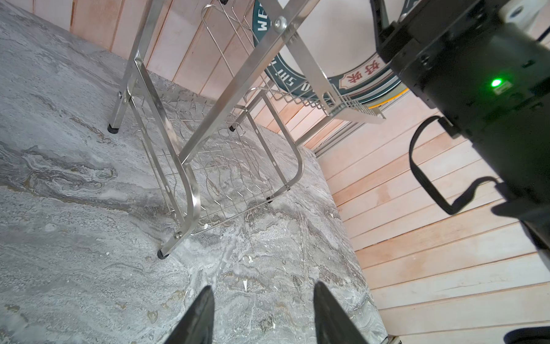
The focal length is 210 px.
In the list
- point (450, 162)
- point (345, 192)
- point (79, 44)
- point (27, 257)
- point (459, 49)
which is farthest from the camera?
point (345, 192)

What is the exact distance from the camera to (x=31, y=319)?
0.644 ft

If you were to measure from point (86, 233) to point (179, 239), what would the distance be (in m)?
0.125

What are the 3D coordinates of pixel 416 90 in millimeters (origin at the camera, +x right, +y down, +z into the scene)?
(106, -57, 162)

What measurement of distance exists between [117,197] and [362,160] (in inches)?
32.64

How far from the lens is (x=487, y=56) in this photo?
0.127m

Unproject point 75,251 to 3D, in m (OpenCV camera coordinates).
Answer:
(-0.252, 0.094, 0.245)

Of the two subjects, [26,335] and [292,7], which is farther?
[26,335]

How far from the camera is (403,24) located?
0.147m

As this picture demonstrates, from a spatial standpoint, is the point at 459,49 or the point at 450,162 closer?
the point at 459,49

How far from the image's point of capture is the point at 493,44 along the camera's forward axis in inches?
4.94

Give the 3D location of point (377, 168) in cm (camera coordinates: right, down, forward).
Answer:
(40.0, -1.2, 83.0)

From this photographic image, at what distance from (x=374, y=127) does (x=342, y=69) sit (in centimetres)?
69.9

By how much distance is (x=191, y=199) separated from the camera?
237mm

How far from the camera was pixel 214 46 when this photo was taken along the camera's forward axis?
50.0 cm

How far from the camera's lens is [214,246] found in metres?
0.383

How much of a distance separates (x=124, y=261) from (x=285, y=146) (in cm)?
61.3

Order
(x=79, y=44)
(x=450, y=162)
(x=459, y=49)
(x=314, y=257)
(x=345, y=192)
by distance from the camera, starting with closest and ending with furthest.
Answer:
(x=459, y=49) < (x=79, y=44) < (x=314, y=257) < (x=450, y=162) < (x=345, y=192)

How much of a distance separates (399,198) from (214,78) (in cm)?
72.8

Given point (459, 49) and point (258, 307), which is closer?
point (459, 49)

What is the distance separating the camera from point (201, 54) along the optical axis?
50.4 cm

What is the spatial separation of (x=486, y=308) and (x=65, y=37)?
1.167 meters

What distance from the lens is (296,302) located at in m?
0.459
